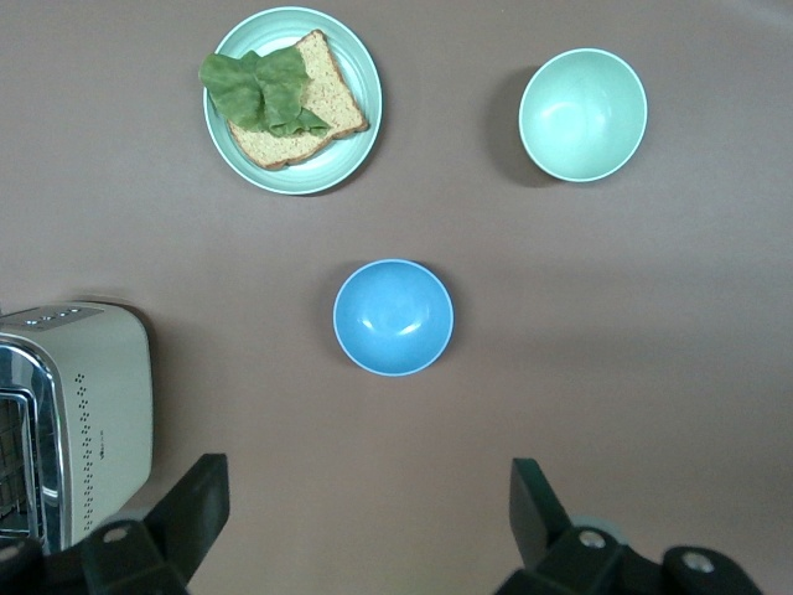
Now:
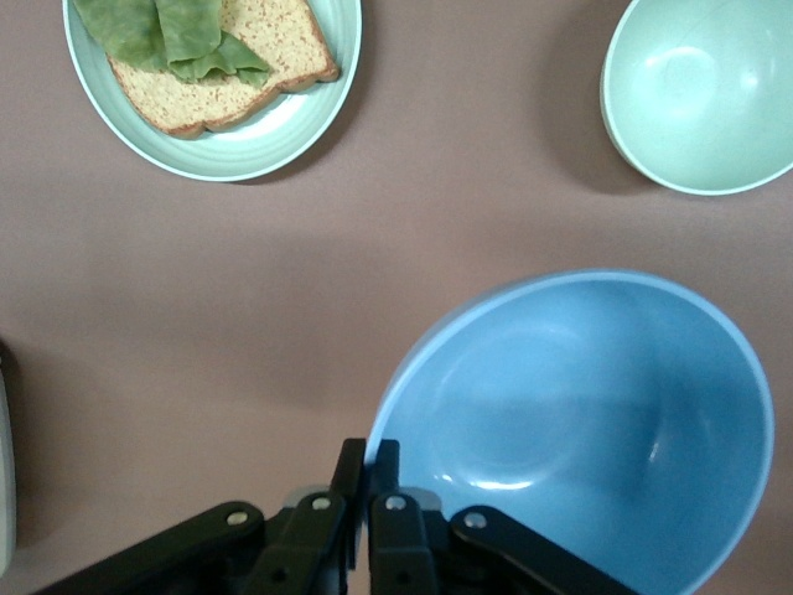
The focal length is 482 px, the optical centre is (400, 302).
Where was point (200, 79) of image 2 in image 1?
[288, 135]
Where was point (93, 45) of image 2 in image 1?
[218, 118]
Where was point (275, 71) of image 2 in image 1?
[331, 127]
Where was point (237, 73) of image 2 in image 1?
[309, 130]
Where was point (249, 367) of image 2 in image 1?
[316, 316]
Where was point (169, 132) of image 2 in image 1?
[266, 166]
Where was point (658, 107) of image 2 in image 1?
[554, 135]
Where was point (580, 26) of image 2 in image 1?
[505, 92]
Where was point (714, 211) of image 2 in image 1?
[595, 193]
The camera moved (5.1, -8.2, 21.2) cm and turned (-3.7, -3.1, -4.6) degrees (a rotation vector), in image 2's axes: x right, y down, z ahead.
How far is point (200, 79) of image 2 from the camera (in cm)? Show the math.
Same point in image 1: (288, 135)
Lens distortion: small
With the camera's turn undone = (288, 135) rotated by (3.7, 3.1, 4.6) degrees = (328, 94)
Parallax in x = 328 - 200 = 128 px
Pixels from centre = 328 - 400 = -72 px
Depth = (focal length · move right - pixels from centre · move ahead) / parallax = (482 · 5.1 - (-72) · 21.2) / 128 = (2458.2 - (-1526.4)) / 128 = 3984.6 / 128 = 31.1 cm
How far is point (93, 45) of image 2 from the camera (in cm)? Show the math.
Same point in image 1: (218, 118)
Lens distortion: small
With the camera's turn undone = (218, 118) rotated by (3.7, 3.1, 4.6) degrees = (259, 72)
Parallax in x = 259 - 93 = 166 px
Pixels from centre = 259 - 400 = -141 px
Depth = (focal length · move right - pixels from centre · move ahead) / parallax = (482 · 5.1 - (-141) · 21.2) / 166 = (2458.2 - (-2989.2)) / 166 = 5447.4 / 166 = 32.8 cm
